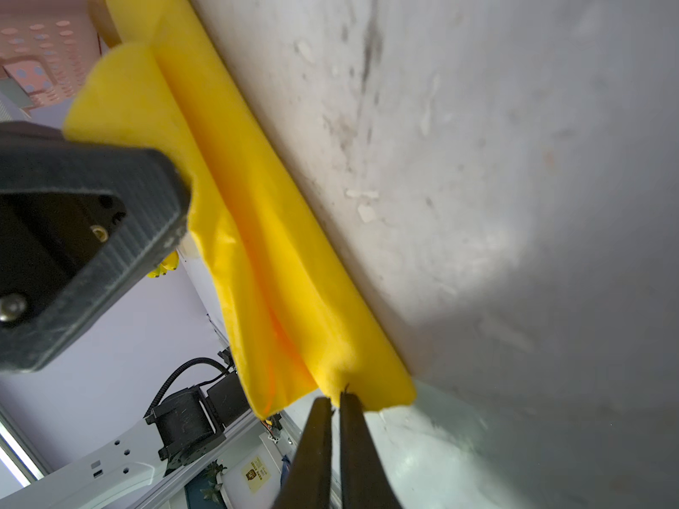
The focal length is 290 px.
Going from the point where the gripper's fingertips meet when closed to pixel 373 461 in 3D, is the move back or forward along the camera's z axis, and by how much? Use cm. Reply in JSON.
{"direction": "back", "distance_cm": 2.8}

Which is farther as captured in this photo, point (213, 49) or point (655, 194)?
point (213, 49)

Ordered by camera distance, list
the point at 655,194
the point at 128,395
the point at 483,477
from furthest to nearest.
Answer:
the point at 128,395
the point at 483,477
the point at 655,194

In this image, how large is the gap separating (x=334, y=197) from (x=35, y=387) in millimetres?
830

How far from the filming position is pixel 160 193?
6.7 cm

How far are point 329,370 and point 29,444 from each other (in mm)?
855

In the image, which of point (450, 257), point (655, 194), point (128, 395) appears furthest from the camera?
point (128, 395)

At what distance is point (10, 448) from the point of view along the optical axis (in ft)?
1.78

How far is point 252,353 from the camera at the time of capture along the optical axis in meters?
0.10

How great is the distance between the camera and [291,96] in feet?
0.23

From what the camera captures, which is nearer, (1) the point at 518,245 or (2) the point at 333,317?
(1) the point at 518,245

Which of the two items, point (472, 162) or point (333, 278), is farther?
point (333, 278)

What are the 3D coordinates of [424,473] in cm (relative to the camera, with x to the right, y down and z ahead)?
(3.2, 7.6, 11.0)

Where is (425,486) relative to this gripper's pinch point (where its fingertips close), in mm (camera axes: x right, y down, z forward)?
(37, 37, 19)

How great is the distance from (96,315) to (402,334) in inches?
3.59

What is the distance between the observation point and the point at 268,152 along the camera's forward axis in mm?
81

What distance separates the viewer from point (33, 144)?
0.07 m

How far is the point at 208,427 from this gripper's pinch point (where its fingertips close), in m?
0.39

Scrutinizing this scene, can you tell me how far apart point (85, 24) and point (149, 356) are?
663 millimetres

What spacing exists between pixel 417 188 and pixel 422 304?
2.7 centimetres

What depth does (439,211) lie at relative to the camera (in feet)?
0.17

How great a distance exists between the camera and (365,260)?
7.8 centimetres

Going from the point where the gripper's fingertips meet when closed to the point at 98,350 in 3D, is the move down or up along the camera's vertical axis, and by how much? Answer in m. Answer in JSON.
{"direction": "down", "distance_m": 0.150}

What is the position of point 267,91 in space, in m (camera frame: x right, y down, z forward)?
(-0.020, -0.042, 0.076)

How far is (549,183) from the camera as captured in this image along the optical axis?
0.04 m

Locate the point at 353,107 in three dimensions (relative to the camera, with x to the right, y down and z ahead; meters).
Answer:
(0.003, -0.028, 0.057)

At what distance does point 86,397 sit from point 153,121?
2.679 ft
